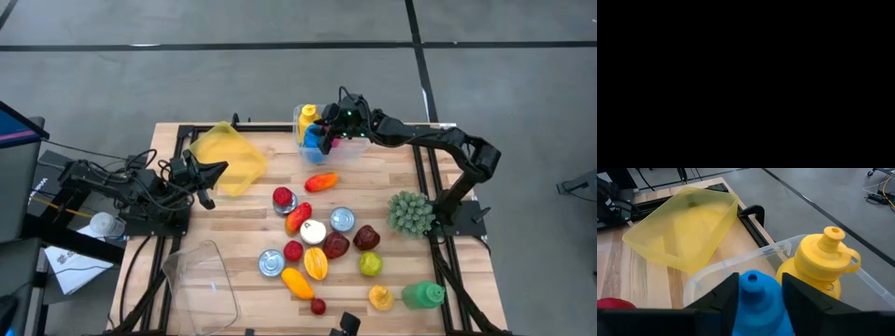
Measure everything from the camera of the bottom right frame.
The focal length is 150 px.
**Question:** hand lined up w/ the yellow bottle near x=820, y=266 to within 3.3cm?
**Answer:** no

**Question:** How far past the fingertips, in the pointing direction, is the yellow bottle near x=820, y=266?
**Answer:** 0.020m

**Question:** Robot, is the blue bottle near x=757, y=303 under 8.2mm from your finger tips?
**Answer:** no

